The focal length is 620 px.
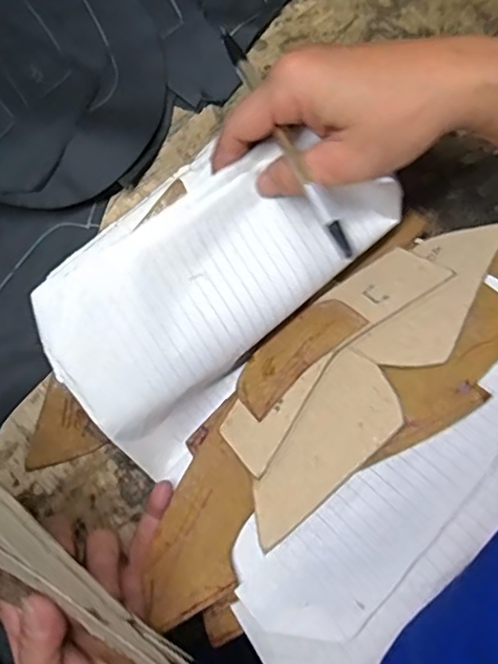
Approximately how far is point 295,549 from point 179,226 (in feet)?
0.519

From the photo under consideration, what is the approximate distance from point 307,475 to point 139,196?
0.636 feet

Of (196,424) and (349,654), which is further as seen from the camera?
(196,424)

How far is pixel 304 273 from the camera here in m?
0.323

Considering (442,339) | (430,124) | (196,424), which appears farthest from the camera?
(196,424)

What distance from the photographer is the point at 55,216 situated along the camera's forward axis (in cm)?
37.1

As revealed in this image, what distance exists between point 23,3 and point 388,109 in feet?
0.856

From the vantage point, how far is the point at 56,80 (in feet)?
1.195

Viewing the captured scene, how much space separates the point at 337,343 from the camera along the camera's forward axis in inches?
13.19

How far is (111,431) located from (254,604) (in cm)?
10.2

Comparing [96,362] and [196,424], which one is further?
[196,424]

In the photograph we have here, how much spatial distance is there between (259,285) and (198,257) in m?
0.035

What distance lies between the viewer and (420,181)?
38.2 cm

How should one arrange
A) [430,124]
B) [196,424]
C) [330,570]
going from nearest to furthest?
[430,124], [330,570], [196,424]

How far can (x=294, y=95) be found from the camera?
0.259 metres

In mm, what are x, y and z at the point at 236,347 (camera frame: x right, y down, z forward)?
(-7, 7, 318)

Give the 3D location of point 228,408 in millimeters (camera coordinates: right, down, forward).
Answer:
(-11, 40, 342)

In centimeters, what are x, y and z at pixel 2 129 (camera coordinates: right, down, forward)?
(-14.4, -11.8, 34.9)

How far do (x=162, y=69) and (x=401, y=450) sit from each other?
0.864ft

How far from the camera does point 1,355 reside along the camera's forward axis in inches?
14.51

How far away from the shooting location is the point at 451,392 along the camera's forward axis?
302mm

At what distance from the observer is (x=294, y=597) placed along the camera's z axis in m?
0.283
